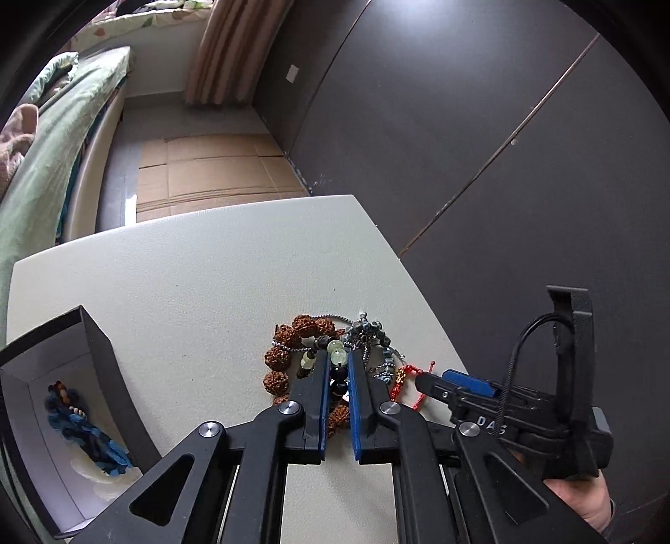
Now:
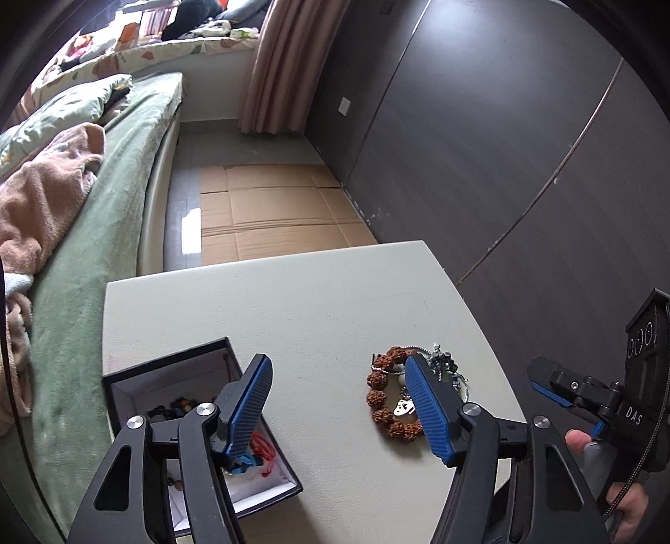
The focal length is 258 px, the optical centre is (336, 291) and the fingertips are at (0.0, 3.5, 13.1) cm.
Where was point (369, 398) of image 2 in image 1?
[266, 382]
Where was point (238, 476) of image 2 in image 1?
[115, 479]
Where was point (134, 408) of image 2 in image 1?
[30, 398]
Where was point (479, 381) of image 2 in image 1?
[420, 357]
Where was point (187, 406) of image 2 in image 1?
[62, 390]
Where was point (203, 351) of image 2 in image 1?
[61, 327]
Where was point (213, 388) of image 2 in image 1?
[84, 372]
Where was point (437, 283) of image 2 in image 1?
[366, 239]
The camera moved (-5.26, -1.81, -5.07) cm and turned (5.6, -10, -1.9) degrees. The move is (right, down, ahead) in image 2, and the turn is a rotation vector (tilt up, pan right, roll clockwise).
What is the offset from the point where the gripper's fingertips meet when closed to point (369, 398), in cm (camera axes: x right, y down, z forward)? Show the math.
In image 1: (266, 382)
Lens distortion: too large to triangulate
Depth ≈ 21.8 cm
Right of the camera ≈ 2.9 cm
Down from the camera ≈ 9.8 cm
From the fingertips = (right, down, depth) - fingertips = (2.9, 9.8, 21.8) - (0.0, 3.5, 13.1) = (2.9, 6.3, 8.7) cm
Between the fingers? no
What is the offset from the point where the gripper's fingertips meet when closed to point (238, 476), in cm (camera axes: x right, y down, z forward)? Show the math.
In image 1: (115, 479)
Lens distortion: too large to triangulate
Depth ≈ 15.1 cm
Right of the camera ≈ -7.7 cm
Down from the camera ≈ 14.3 cm
From the fingertips = (right, down, depth) - fingertips = (-7.7, 14.3, 15.1) - (0.0, 3.5, 13.1) = (-7.7, 10.8, 2.0) cm
Between the fingers? no
